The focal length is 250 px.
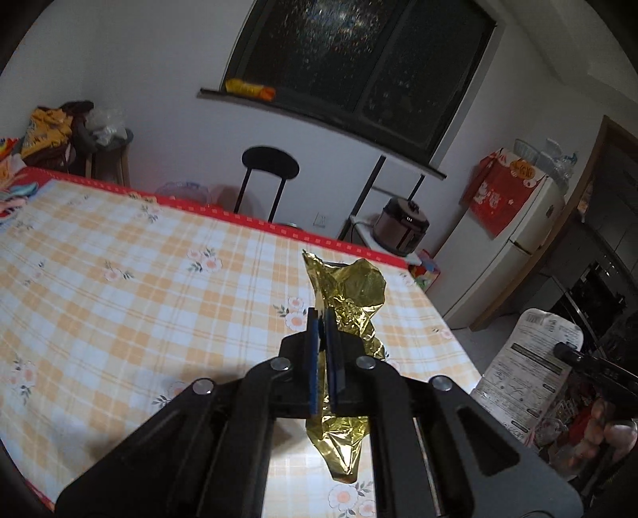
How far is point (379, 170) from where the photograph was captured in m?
1.395

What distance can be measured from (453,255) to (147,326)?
1.856 meters

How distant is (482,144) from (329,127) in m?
1.149

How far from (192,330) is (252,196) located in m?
1.141

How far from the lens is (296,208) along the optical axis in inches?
57.38

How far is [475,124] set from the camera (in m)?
1.254

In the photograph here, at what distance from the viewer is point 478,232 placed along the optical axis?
1.447 metres

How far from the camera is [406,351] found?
406 millimetres

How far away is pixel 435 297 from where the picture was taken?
1.743 m

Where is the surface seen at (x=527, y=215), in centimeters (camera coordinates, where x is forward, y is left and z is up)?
(108.4, -127.4, 24.7)

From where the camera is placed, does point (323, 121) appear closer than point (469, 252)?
Yes

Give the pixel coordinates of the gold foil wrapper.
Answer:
(351, 295)

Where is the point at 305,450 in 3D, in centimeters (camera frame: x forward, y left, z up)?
(21.7, 1.6, -22.4)

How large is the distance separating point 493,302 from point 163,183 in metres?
2.488

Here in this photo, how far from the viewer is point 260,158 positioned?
0.935m

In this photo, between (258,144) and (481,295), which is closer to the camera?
(258,144)

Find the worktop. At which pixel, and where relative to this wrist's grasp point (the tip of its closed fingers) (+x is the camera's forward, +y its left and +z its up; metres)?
[120,303], offset (0.132, 0.287, -0.034)

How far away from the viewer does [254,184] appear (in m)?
1.283

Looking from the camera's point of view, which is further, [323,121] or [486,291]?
[486,291]
